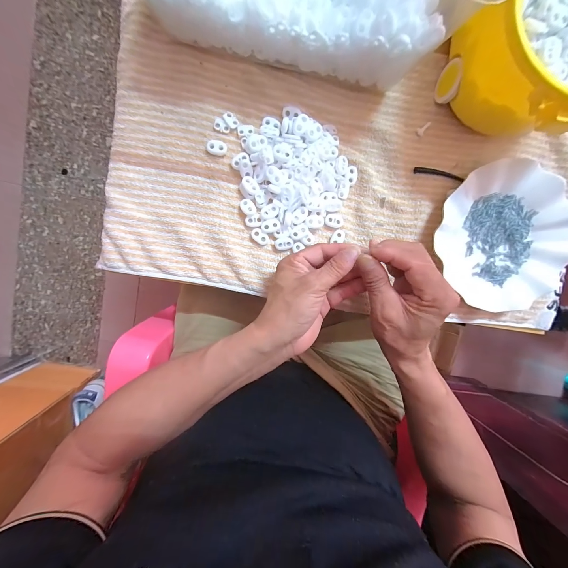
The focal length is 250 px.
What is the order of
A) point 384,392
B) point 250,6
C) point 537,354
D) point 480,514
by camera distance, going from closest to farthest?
point 250,6 < point 480,514 < point 384,392 < point 537,354

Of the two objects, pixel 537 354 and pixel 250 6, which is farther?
pixel 537 354

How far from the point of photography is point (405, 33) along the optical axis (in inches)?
8.46

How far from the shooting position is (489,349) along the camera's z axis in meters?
0.898

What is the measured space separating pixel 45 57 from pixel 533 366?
189.4cm

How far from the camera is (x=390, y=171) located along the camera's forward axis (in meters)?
0.307

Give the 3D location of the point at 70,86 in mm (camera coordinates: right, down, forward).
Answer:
(-624, -576, 723)

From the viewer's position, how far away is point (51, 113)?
2.374ft

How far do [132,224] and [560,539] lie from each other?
0.666 m

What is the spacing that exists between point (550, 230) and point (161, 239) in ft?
1.620

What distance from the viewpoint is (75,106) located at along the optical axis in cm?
72.8

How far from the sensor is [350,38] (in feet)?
0.733

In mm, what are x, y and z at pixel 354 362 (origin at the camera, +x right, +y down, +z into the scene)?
(119, 133, 419)

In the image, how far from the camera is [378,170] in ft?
1.005

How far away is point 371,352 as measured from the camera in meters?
0.414

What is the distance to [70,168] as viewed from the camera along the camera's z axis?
2.429ft

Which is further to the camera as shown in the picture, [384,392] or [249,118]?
[384,392]

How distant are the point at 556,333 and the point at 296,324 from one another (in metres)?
1.177

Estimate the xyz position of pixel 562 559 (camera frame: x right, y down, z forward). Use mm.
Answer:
(353, 349, 315)

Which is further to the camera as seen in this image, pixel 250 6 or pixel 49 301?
pixel 49 301

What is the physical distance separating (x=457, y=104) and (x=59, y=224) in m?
0.986

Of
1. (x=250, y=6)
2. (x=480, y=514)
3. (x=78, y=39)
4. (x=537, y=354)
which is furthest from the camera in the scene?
(x=537, y=354)

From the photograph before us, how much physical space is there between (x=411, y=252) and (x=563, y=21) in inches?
10.15
